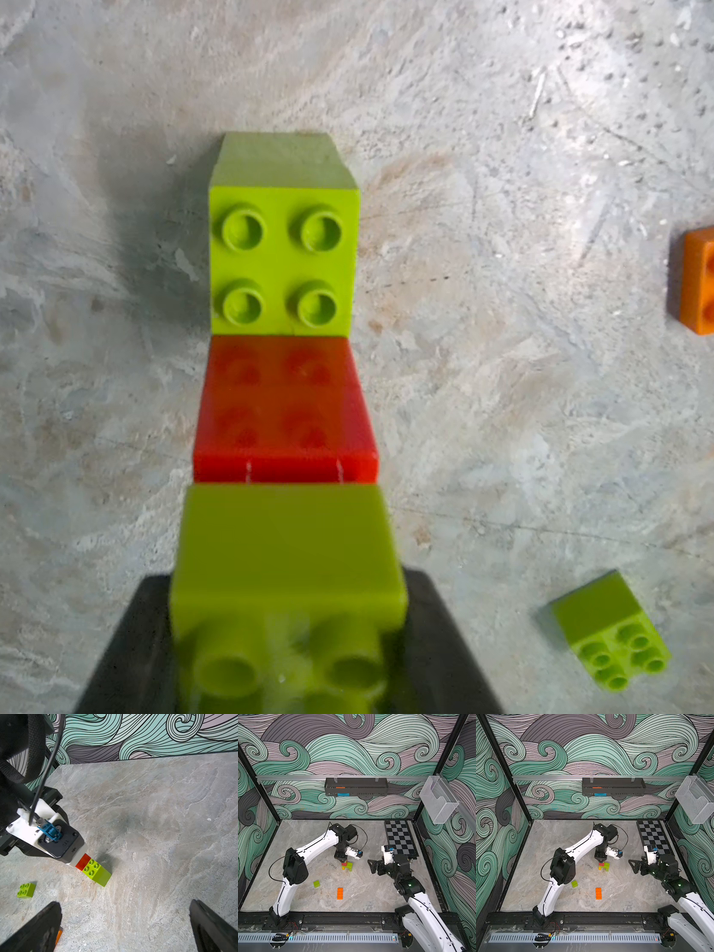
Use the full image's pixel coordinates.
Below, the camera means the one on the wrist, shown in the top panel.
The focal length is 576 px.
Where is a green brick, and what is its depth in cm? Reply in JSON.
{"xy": [284, 549], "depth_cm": 8.2}
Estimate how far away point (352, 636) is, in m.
0.075
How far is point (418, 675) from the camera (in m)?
0.071
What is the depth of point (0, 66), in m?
0.161
